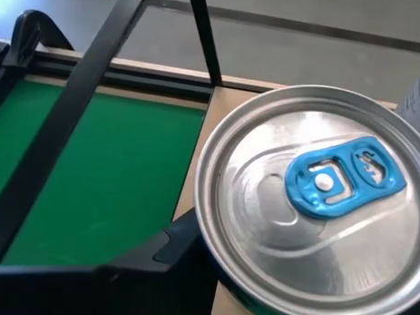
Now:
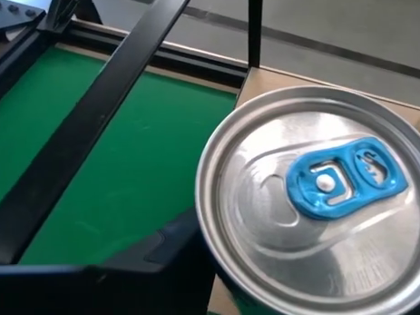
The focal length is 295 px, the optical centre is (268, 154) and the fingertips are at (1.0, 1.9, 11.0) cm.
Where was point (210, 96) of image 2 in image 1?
[179, 114]
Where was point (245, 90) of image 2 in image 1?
[211, 109]
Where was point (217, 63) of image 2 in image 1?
[180, 80]
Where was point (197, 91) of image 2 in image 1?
[165, 110]
